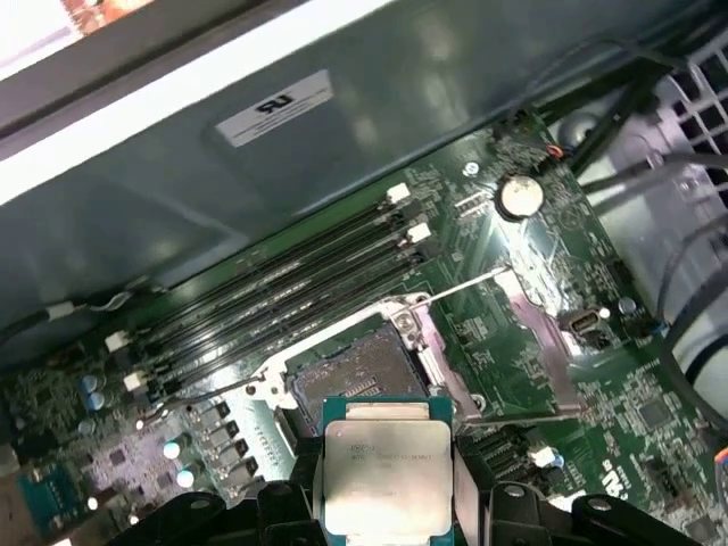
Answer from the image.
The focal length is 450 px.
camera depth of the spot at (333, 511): 15.0 centimeters
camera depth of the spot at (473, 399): 21.7 centimeters
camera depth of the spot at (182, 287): 22.4 centimeters
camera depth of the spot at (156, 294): 22.5 centimeters
